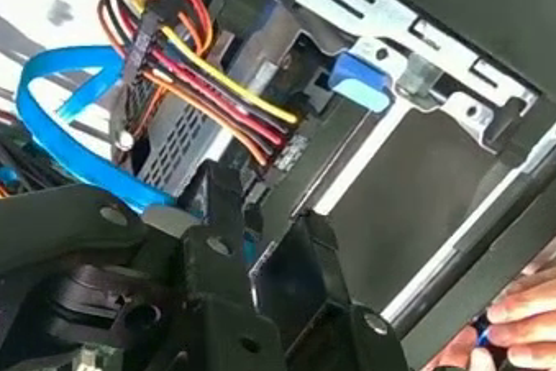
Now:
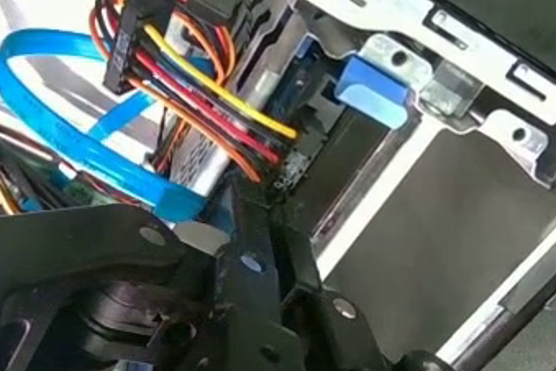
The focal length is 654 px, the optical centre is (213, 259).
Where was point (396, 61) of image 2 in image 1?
[379, 56]
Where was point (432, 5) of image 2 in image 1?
[416, 17]
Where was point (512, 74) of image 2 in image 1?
[473, 68]
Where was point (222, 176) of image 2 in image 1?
[223, 153]
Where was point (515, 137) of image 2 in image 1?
[468, 113]
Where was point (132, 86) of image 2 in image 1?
[145, 77]
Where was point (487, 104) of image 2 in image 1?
[447, 87]
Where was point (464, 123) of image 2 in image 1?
[428, 103]
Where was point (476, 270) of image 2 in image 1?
[428, 217]
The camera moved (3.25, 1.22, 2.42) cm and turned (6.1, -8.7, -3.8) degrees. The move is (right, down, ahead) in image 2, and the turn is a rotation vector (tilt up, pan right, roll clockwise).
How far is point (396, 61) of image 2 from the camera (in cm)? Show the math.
In image 1: (379, 56)
Lens distortion: small
Corrected for the turn = (379, 56) rotated by (-6.1, 8.7, 3.8) degrees = (495, 137)
Disparity in x = 495 - 396 = 99 px
Pixels from centre = 495 - 213 = 282 px
Depth = (focal length · move right - pixels from centre · move ahead) / disparity = (654 · 3.25 - 282 · 2.42) / 99 = (2125.5 - 682.44) / 99 = 1443.06 / 99 = 14.6 cm
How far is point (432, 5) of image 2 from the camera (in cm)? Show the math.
In image 1: (416, 17)
Lens distortion: small
Corrected for the turn = (416, 17) rotated by (-6.1, 8.7, 3.8) degrees = (536, 99)
Disparity in x = 536 - 432 = 104 px
Pixels from centre = 536 - 213 = 323 px
Depth = (focal length · move right - pixels from centre · move ahead) / disparity = (654 · 3.25 - 323 · 2.42) / 104 = (2125.5 - 781.66) / 104 = 1343.84 / 104 = 12.9 cm
